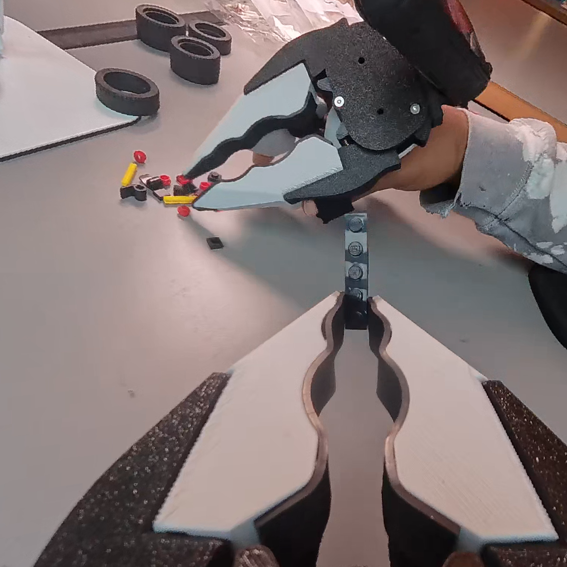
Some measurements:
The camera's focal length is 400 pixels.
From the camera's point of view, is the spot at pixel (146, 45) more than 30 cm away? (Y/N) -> Y.
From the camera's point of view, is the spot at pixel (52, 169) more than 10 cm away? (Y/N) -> Y.
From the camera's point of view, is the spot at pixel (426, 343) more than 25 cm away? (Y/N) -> N.
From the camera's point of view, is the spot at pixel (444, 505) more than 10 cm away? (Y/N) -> N.
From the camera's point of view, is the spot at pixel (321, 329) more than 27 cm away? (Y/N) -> N.
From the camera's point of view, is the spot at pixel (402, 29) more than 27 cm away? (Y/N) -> N.
